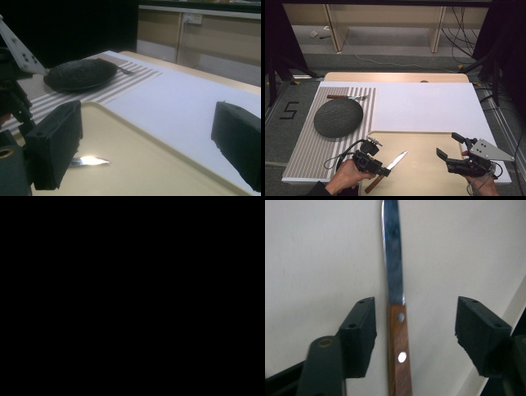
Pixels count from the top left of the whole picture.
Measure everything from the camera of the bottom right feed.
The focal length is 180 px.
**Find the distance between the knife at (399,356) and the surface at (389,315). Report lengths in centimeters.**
about 3.3cm

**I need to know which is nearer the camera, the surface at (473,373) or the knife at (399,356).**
the knife at (399,356)

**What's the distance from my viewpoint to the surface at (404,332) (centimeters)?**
about 14.1cm

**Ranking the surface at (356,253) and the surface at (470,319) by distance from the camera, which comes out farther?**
the surface at (356,253)

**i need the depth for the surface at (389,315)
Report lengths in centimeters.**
about 13.9cm

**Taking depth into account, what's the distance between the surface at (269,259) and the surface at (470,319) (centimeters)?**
about 12.4cm

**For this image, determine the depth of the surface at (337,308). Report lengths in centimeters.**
about 12.7cm

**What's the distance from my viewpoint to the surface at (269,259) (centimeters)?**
about 11.4cm

